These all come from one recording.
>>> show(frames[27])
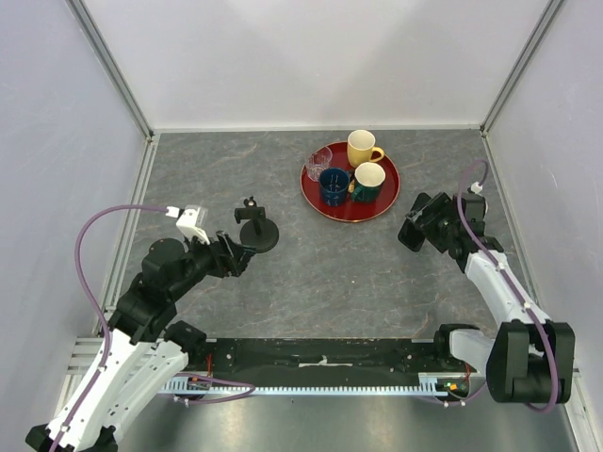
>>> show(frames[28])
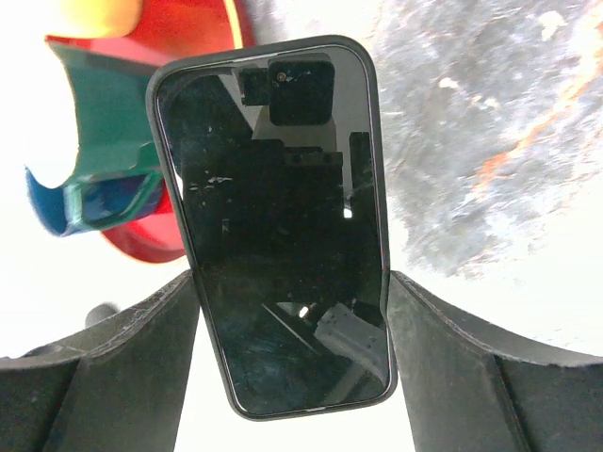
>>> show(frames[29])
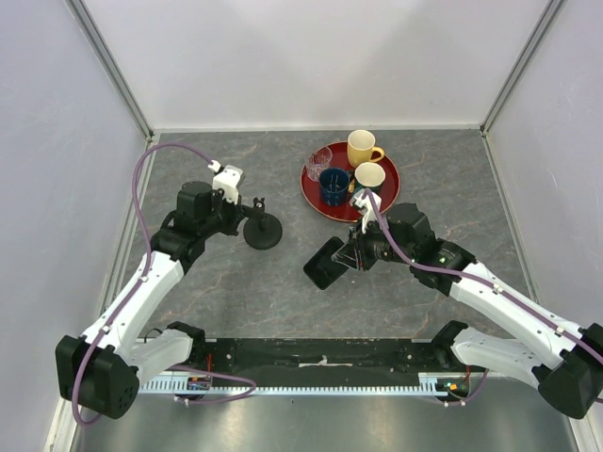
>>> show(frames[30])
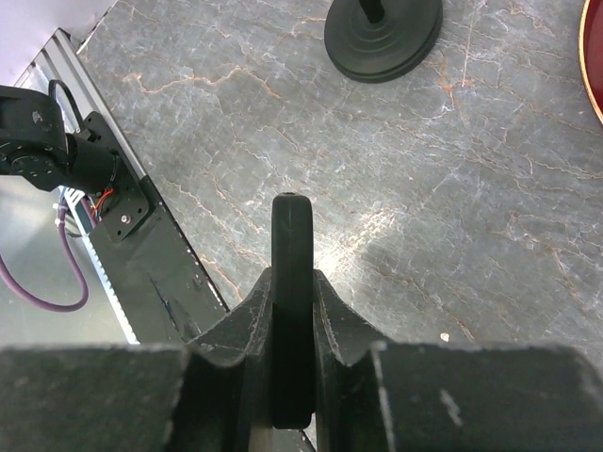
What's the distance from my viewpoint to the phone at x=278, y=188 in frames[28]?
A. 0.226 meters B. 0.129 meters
B. 0.129 meters
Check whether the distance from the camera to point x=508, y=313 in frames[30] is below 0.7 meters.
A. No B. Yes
B. Yes
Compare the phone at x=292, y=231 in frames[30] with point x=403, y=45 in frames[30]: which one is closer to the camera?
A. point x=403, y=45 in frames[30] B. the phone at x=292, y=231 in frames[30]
B. the phone at x=292, y=231 in frames[30]
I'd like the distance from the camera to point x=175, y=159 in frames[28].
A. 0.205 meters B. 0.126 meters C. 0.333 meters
B. 0.126 meters
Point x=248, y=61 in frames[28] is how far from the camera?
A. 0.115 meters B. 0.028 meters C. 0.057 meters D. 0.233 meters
A. 0.115 meters
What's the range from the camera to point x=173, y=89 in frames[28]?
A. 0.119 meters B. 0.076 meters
A. 0.119 meters
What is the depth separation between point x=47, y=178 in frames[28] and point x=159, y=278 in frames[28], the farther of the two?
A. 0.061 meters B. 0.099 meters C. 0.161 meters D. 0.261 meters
C. 0.161 meters
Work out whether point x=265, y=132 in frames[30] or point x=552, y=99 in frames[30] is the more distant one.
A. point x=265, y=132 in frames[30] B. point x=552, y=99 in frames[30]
A. point x=265, y=132 in frames[30]
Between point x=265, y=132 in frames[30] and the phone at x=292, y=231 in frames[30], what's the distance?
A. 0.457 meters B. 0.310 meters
B. 0.310 meters
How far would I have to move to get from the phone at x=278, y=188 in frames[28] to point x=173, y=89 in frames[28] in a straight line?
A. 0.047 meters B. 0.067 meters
A. 0.047 meters
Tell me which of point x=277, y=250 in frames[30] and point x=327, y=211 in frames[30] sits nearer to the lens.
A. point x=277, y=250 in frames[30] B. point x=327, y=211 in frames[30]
A. point x=277, y=250 in frames[30]
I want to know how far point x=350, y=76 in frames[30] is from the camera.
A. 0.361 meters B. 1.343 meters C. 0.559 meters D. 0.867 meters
A. 0.361 meters
